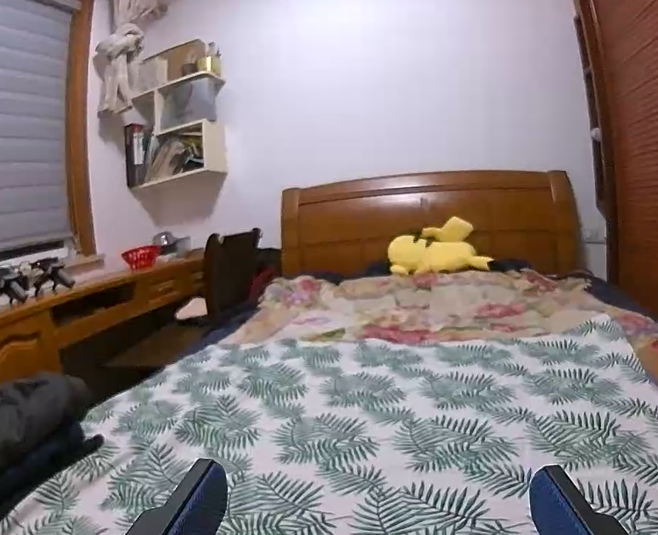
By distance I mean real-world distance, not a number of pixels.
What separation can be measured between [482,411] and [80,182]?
2112 mm

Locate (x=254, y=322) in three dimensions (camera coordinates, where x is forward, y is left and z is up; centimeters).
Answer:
(157.3, 27.2, -19.5)

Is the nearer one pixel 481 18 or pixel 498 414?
pixel 498 414

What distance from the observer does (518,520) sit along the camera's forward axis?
1.255 ft

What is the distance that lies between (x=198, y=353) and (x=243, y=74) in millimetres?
1740

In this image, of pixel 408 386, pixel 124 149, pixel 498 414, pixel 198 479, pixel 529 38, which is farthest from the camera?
pixel 124 149

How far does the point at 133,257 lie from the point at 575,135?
7.605 ft

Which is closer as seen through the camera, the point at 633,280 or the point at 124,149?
the point at 633,280

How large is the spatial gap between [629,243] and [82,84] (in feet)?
8.679

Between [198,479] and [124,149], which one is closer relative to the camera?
[198,479]

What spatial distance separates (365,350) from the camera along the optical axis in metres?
1.094

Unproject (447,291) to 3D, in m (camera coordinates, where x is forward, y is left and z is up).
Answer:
(1.655, -0.457, -0.089)

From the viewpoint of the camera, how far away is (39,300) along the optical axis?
50.64 inches

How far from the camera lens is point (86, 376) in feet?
4.838

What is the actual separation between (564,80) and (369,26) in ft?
3.491

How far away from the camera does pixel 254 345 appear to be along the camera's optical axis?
1288mm

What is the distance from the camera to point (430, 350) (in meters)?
1.040

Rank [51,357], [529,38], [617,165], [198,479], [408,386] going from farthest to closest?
[529,38]
[617,165]
[51,357]
[408,386]
[198,479]

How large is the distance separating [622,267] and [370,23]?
1771mm

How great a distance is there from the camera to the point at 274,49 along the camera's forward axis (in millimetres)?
2284

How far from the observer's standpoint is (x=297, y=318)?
5.169 ft

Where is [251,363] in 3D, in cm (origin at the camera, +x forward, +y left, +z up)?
(106.3, 19.7, -23.5)

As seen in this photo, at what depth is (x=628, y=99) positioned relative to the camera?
1.281 m
